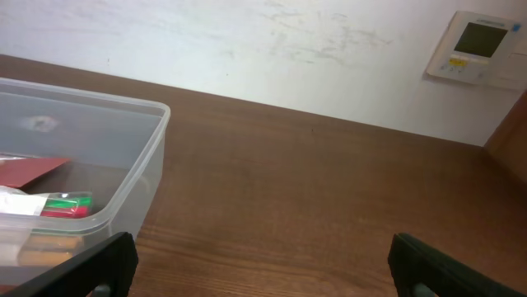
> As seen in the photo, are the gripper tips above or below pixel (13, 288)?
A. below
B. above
B.
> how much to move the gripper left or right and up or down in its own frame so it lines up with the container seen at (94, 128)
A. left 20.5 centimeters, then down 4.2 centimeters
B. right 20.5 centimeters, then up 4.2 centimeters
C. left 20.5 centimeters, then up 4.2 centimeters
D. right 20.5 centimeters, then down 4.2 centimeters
A.
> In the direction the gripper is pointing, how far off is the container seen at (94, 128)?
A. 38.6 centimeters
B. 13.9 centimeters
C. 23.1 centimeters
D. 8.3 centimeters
C.
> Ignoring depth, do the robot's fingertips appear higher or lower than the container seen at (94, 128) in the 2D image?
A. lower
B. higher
A.
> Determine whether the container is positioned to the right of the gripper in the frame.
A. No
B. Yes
A.
